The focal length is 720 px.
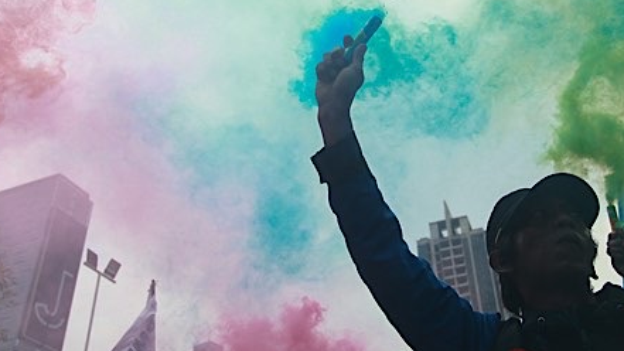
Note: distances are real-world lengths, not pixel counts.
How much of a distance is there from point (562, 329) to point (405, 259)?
456 mm

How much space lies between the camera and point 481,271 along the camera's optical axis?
117ft

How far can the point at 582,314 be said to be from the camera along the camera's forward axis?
1.93 metres

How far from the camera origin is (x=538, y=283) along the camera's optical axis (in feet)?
7.10

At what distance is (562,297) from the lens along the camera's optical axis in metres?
2.11

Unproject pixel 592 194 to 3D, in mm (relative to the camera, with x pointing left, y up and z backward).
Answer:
(-932, -63, -2358)

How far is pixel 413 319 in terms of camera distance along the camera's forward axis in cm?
198

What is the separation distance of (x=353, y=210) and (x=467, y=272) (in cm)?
2458

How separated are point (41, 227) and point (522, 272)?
190ft

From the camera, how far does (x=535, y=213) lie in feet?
7.46

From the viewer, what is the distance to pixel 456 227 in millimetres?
27410

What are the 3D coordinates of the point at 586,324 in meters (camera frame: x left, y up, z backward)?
(-0.74, -0.40, -1.90)

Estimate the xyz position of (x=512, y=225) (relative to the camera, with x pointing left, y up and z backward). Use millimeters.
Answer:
(-646, -161, -2286)

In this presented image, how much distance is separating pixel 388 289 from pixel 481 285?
39.2 metres

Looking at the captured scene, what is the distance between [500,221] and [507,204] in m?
0.06

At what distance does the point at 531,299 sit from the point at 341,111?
2.68 feet

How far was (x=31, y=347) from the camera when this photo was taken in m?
60.7

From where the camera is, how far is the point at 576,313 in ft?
6.36
